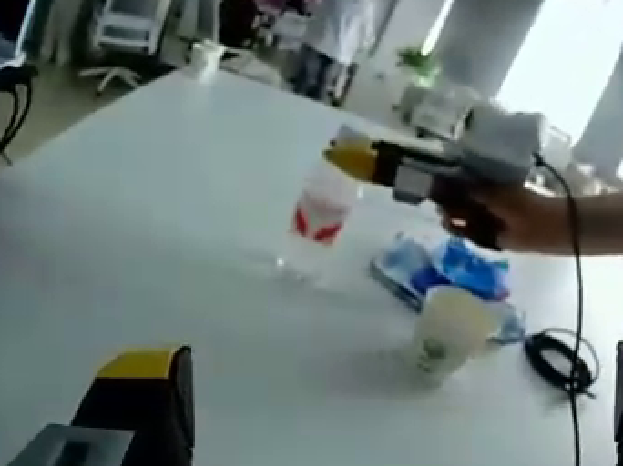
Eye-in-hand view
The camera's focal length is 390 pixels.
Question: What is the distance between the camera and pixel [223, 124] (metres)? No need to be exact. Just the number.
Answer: 0.74

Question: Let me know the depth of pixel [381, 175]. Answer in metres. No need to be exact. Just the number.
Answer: 0.33

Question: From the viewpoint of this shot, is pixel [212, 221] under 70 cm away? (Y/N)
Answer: Y

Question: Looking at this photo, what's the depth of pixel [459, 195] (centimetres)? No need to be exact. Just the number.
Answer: 33

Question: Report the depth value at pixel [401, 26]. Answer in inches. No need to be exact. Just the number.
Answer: 199

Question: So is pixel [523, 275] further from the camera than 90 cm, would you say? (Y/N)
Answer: N

